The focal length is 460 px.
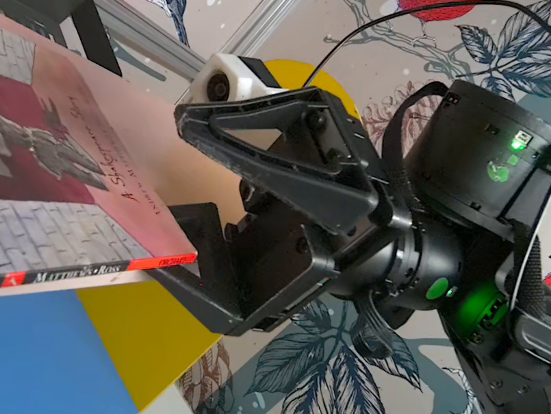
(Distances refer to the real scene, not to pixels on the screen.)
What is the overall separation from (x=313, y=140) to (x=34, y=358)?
1.323ft

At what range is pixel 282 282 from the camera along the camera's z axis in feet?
0.721

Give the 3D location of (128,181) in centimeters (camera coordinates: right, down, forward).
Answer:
(-7.4, -1.2, 22.3)

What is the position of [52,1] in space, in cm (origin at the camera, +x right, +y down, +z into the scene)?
(-25.5, -21.9, 48.3)

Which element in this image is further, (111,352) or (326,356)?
(326,356)

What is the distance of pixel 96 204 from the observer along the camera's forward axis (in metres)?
0.190

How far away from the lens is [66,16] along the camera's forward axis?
0.511m

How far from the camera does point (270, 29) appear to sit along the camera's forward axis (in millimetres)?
874

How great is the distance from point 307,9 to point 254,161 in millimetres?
759

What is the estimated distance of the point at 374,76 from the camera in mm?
809

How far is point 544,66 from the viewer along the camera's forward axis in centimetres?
72.9

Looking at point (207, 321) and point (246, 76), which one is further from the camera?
point (246, 76)

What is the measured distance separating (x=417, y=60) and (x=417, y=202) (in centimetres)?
58.0

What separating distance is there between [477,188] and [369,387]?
0.624 metres

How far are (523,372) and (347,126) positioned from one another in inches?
6.77

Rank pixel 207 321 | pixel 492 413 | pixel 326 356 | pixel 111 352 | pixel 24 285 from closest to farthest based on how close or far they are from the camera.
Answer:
pixel 24 285 → pixel 207 321 → pixel 492 413 → pixel 111 352 → pixel 326 356

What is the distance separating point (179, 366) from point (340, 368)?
384 millimetres

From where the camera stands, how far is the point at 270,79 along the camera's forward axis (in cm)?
27.3

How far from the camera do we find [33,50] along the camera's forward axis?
0.232m

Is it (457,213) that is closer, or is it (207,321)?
(207,321)

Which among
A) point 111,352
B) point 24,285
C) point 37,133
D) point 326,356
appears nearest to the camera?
point 24,285

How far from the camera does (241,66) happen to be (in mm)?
264

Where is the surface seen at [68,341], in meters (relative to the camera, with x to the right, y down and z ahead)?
(-0.237, 0.142, 0.507)
